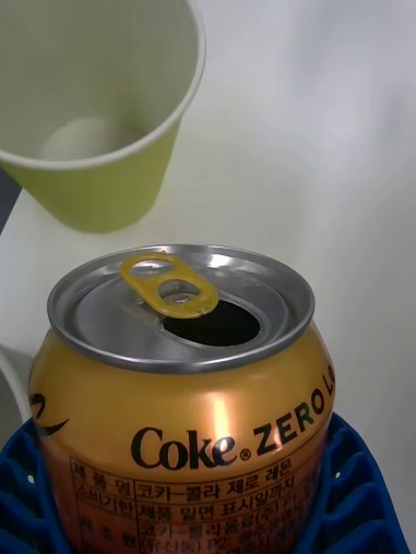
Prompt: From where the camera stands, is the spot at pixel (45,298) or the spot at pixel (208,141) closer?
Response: the spot at pixel (45,298)

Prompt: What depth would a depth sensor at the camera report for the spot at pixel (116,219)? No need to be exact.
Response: about 464 mm

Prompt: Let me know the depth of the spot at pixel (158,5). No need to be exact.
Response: about 352 mm

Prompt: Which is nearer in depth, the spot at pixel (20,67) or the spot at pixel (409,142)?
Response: the spot at pixel (20,67)

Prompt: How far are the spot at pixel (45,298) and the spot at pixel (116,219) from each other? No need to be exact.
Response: about 127 mm

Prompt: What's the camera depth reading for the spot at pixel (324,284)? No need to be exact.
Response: about 542 mm

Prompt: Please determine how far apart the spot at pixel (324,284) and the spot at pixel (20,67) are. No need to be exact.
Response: about 420 mm

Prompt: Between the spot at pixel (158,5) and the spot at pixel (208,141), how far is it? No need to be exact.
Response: about 222 mm

